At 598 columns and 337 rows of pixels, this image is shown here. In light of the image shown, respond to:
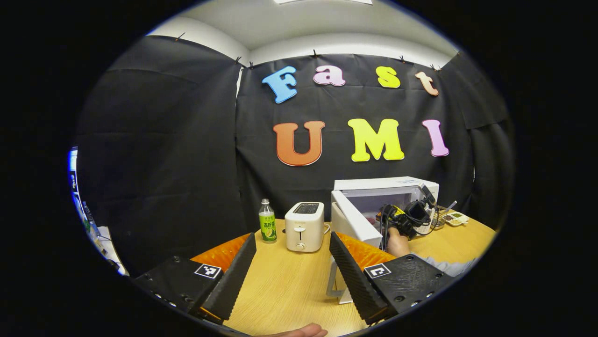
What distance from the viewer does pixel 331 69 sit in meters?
0.804

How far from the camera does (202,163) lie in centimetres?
70.1

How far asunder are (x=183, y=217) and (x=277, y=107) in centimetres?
91.8

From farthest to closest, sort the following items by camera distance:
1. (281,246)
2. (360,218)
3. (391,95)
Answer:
(391,95)
(281,246)
(360,218)

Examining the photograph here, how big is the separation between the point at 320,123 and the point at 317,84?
331 mm

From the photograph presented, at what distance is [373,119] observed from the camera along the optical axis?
0.761m

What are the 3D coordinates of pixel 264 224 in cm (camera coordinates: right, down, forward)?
(-12.1, 22.8, 51.1)

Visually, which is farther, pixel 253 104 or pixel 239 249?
pixel 253 104

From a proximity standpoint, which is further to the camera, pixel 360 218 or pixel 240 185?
pixel 240 185

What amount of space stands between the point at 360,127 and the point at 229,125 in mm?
808

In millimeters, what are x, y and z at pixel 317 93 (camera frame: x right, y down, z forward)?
(134, -556, 829)

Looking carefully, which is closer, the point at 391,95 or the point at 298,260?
the point at 298,260

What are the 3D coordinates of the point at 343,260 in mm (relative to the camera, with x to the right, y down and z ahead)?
(38, 83, 96)

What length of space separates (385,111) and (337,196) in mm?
746

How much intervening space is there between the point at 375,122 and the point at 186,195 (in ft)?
3.782

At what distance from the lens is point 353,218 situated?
8.75 inches

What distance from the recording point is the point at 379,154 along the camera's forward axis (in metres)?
0.758

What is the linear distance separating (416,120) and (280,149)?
904 millimetres

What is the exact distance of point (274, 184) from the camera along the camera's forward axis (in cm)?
86.5

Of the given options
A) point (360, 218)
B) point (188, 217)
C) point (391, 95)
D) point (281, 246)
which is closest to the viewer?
point (360, 218)

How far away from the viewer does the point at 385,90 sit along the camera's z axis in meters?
0.723

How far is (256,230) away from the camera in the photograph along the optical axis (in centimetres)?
90.3

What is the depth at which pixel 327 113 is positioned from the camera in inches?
32.49
